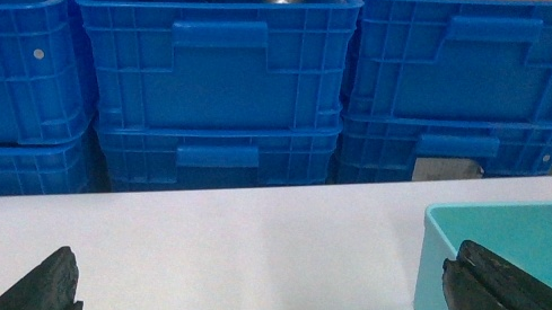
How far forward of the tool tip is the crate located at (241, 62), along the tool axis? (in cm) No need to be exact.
43 centimeters

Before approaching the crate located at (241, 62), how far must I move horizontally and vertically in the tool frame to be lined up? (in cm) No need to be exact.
right: 1 centimeter; down: 11 centimeters

